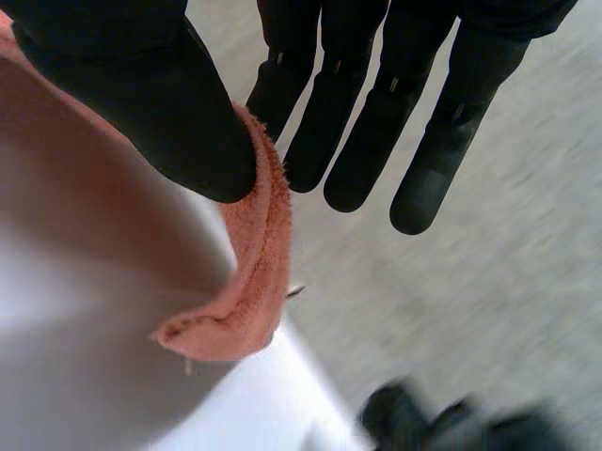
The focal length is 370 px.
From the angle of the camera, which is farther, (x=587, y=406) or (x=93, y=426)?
(x=587, y=406)

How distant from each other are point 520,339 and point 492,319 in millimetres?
40

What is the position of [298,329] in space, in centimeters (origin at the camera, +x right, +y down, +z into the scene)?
(0.1, 15.2, 52.8)

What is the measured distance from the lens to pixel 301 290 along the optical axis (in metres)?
0.530

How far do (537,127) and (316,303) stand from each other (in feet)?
1.237

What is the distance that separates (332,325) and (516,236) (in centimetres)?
27.0

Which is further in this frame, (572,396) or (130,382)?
(572,396)

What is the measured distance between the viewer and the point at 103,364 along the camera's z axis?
0.776 ft

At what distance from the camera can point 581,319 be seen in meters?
0.455

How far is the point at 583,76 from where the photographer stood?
47.4cm

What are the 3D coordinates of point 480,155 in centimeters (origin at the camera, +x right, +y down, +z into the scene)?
(24.4, -9.0, 49.3)

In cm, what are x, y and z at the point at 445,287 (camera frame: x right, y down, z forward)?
(19.6, 8.6, 49.0)

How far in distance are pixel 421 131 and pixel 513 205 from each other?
0.154 meters

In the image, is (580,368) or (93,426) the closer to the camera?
(93,426)

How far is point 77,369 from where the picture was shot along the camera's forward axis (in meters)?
0.218

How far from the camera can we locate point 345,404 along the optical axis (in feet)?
1.662

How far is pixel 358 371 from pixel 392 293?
0.117m

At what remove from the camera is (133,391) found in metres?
0.243

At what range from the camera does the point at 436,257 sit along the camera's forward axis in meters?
0.495

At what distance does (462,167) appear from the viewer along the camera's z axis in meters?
0.496

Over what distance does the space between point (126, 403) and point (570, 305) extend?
50.3 centimetres
